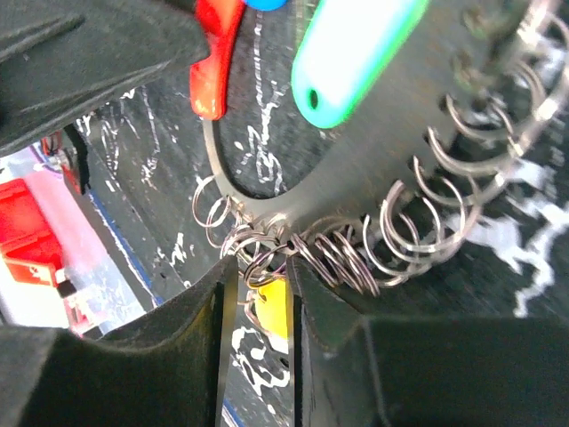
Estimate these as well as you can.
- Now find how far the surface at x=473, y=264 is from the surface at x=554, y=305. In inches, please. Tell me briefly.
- The estimated distance from the surface at x=473, y=264 to the surface at x=554, y=305 is 0.7in.
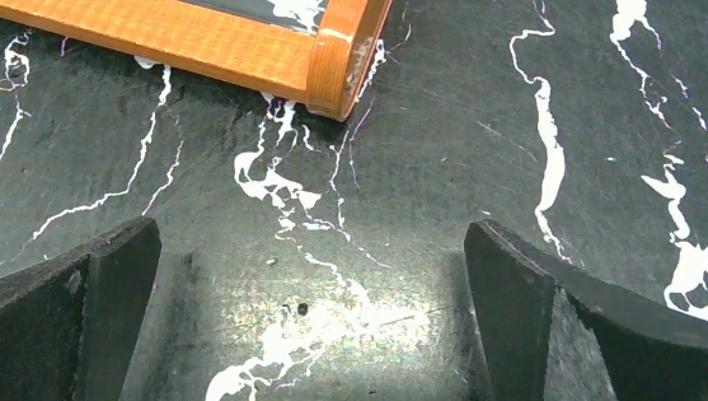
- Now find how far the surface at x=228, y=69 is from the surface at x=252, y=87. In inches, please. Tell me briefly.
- The estimated distance from the surface at x=228, y=69 to the surface at x=252, y=87 is 0.4in.
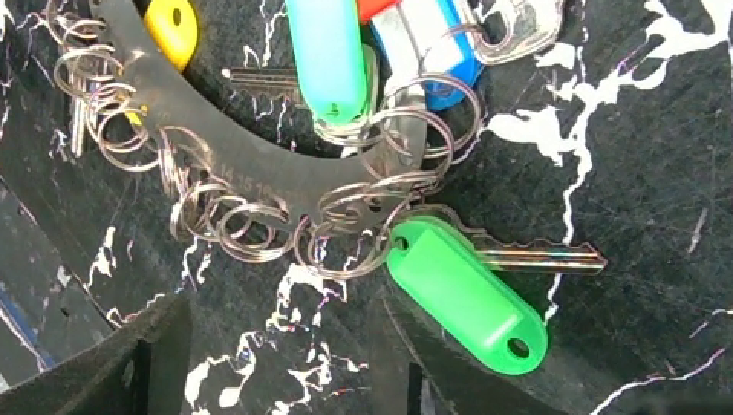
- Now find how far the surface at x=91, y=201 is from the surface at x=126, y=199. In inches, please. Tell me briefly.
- The estimated distance from the surface at x=91, y=201 to the surface at x=126, y=199 is 1.0in.
